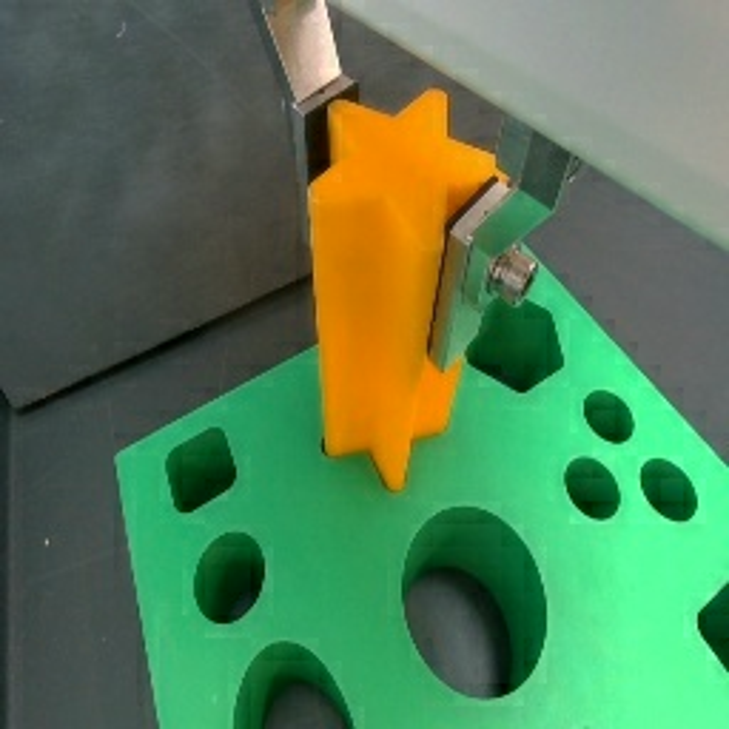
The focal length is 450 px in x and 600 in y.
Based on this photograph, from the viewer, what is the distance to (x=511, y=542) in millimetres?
179

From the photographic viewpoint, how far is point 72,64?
254 millimetres

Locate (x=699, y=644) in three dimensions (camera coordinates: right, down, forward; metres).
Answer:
(0.119, 0.072, 0.154)

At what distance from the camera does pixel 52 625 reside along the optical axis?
0.207m

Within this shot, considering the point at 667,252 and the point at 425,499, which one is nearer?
the point at 425,499

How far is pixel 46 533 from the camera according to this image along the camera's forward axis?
229mm

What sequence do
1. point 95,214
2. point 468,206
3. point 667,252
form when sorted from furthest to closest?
point 667,252, point 95,214, point 468,206

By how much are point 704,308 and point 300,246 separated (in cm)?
27.9

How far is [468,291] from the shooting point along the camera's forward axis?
0.114m

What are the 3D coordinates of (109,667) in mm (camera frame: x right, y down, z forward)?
(-110, 101, 197)

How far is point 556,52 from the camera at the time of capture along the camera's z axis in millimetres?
69

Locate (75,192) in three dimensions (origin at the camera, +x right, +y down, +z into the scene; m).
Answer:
(-0.165, -0.078, 0.261)

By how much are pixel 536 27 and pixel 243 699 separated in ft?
0.546

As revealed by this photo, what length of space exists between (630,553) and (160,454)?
0.637 ft

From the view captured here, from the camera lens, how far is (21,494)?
24.0 centimetres

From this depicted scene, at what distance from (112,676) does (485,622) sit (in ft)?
0.549

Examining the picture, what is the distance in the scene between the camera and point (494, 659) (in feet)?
0.634

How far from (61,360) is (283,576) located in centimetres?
19.0

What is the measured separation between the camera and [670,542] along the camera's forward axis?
0.172m

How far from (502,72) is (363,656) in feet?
0.456

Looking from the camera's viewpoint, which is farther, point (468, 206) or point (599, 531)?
point (599, 531)

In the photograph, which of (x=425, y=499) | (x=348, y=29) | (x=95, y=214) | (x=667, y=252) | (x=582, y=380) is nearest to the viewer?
(x=425, y=499)

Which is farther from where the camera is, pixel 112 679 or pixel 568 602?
pixel 112 679
